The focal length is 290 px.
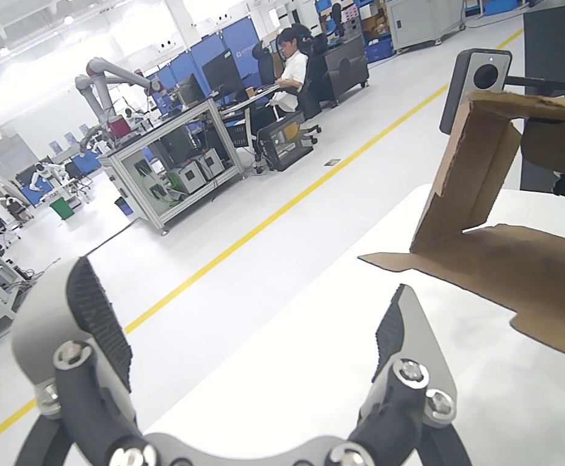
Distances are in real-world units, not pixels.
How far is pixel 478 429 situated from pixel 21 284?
463.9 centimetres

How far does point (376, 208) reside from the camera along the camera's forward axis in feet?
6.48

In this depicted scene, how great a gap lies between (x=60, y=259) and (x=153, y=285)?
8.767 ft

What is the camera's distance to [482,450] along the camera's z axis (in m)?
0.30

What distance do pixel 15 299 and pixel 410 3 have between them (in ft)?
23.63

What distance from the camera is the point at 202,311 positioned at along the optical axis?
1742 millimetres

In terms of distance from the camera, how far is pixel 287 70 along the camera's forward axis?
3.28 m

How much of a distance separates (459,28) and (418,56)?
1252mm

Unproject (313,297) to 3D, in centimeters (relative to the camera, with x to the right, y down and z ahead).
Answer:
(6.1, 12.9, 58.3)

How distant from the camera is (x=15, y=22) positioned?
19.396 ft

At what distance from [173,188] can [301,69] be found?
181.1 centimetres

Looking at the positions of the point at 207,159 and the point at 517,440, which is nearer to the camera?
the point at 517,440

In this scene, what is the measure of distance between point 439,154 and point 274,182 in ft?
4.55

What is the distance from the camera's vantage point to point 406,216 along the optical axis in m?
0.70

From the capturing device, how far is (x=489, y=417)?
0.33m

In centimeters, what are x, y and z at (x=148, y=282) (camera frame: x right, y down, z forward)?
(-110.8, 40.4, 227.8)

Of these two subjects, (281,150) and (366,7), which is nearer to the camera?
(281,150)

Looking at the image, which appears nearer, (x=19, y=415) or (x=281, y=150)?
(x=19, y=415)

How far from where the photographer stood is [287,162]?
3157 millimetres

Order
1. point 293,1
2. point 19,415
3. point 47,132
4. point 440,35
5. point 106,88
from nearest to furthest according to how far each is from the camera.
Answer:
point 19,415 < point 106,88 < point 293,1 < point 440,35 < point 47,132

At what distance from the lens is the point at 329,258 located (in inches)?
68.61

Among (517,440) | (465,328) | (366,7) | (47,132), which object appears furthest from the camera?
(366,7)

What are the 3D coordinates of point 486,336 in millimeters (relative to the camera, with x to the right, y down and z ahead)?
(278, 140, 408)
